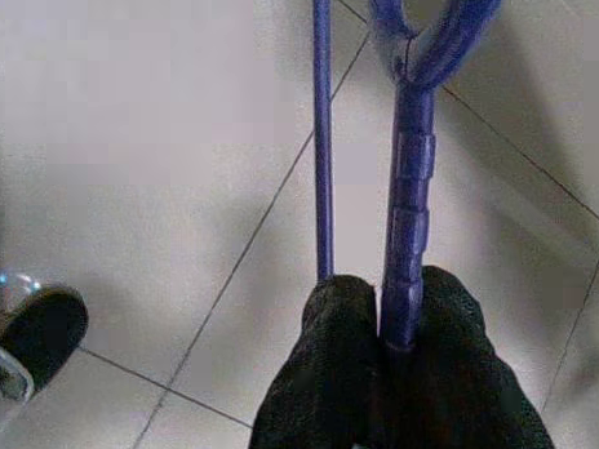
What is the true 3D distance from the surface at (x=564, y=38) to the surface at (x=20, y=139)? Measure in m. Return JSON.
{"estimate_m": 0.865}

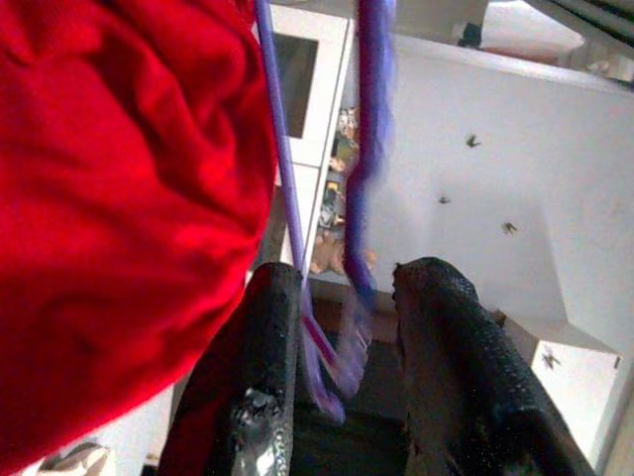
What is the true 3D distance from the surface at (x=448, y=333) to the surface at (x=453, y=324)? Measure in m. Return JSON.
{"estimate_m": 0.002}

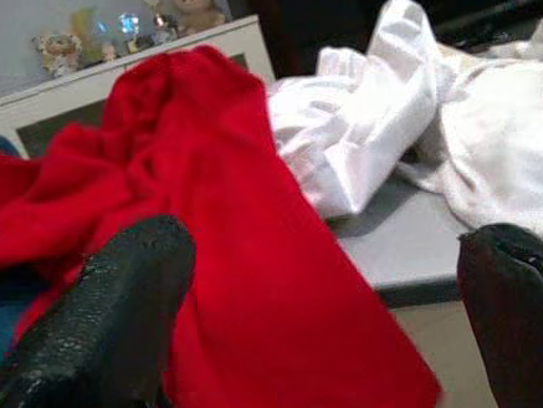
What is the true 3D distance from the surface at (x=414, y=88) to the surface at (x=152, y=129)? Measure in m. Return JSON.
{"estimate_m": 0.237}

